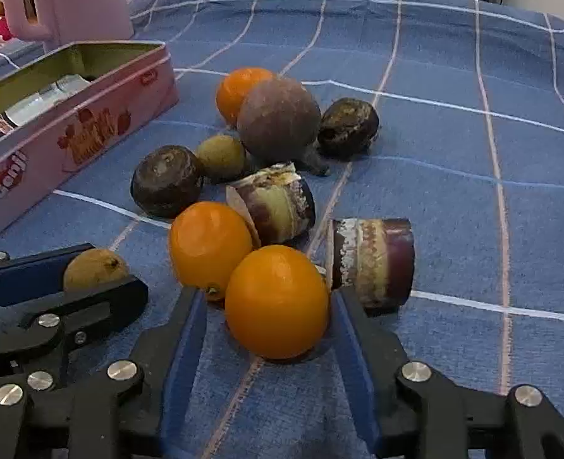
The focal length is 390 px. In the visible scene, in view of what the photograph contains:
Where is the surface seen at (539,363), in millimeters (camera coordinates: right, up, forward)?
(99, -53, 119)

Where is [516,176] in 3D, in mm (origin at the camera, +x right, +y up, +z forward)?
(142, 29, 202)

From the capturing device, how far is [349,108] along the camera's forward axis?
0.721 ft

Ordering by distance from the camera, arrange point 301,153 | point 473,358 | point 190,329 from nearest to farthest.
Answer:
point 190,329 < point 473,358 < point 301,153

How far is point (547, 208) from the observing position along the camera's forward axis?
0.587 feet

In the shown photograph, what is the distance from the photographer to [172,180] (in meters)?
0.182

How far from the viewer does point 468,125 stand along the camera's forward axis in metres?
0.248

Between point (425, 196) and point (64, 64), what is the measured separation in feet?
1.166

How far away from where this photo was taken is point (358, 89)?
0.294 metres

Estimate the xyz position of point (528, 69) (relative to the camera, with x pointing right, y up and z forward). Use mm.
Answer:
(258, 157, 317)

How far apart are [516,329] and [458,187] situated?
0.092 metres

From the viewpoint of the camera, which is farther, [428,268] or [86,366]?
[428,268]

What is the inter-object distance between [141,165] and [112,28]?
0.381m

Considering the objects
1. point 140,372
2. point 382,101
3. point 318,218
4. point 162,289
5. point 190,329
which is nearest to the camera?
point 140,372

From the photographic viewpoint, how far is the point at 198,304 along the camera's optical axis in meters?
0.106

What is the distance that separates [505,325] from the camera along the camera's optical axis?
0.440 ft

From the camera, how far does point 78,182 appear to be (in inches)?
8.60

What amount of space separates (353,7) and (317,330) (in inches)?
15.24

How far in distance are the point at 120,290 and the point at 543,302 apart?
173mm

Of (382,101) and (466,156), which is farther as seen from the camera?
(382,101)

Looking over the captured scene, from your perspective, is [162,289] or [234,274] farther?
[162,289]

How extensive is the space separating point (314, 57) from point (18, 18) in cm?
36.7

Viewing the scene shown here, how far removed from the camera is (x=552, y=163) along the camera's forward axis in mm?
209
